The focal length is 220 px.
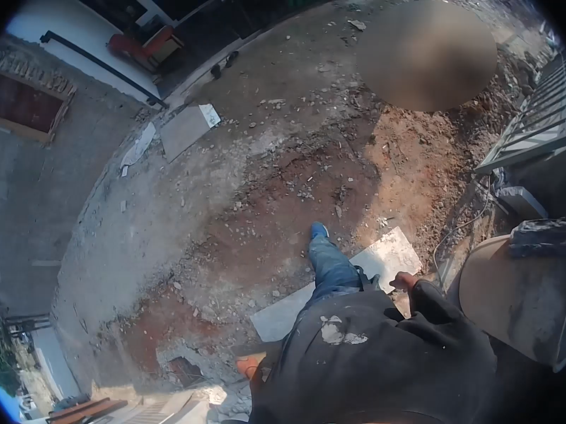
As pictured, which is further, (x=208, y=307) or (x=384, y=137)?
(x=208, y=307)

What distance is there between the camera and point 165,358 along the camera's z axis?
1.528 meters

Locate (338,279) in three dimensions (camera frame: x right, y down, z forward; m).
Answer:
(0.154, 0.186, 0.563)

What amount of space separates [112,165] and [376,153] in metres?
2.509

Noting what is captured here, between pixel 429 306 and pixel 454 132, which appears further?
pixel 454 132

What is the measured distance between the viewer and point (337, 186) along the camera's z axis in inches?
54.33

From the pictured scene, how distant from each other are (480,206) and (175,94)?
106.02 inches

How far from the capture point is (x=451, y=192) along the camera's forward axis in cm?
115.7

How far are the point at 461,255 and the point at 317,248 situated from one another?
972 millimetres

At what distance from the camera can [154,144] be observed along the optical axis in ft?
5.556

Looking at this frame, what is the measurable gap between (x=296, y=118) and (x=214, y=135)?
646 millimetres

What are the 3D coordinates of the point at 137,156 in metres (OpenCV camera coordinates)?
(-1.436, -0.562, 1.744)

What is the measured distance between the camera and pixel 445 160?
120.0 cm

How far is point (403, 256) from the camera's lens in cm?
114.7

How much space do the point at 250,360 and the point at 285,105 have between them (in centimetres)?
155.5

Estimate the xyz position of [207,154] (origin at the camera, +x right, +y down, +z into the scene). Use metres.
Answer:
(-0.567, -0.436, 1.538)

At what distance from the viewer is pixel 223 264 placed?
4.923 ft

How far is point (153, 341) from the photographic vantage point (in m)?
1.638

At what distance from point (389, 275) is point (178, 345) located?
71.02 inches

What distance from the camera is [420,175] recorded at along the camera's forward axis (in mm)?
1255

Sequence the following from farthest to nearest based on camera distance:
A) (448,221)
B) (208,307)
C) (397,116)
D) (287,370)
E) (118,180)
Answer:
(118,180) → (208,307) → (397,116) → (448,221) → (287,370)

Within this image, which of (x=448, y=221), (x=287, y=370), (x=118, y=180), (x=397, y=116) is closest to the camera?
(x=287, y=370)

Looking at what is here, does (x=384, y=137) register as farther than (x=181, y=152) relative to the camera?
No
